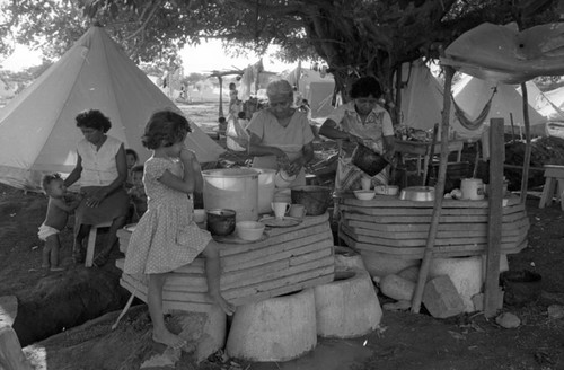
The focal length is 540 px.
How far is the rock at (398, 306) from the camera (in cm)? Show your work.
Opposite edges: (382, 306), (411, 305)
Physical size ≈ 21.1 cm
Size in the image = sqrt((411 - 382)^2 + (306 - 305)^2) = 29 px
Distance from the camera = focal length * physical size / size in the image = 540 * 21.1 / 29 = 392.9 cm
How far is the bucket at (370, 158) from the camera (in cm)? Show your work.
Opposite edges: (355, 148), (385, 168)
Physical size ≈ 27.8 cm
Size in the image = sqrt((385 - 355)^2 + (168 - 148)^2) = 36 px
Distance from the camera = focal length * physical size / size in the image = 540 * 27.8 / 36 = 417.0 cm
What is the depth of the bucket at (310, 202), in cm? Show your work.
Opposite edges: (290, 198), (331, 198)
Physical size ≈ 26.2 cm
Size in the image = 331 - 290 = 41 px
Distance from the camera = focal length * physical size / size in the image = 540 * 26.2 / 41 = 345.1 cm
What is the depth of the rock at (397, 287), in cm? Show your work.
Opposite edges: (379, 281), (412, 294)
Physical size ≈ 26.7 cm
Size in the image = sqrt((412 - 379)^2 + (294 - 281)^2) = 35 px
Distance from the camera = focal length * physical size / size in the image = 540 * 26.7 / 35 = 411.9 cm
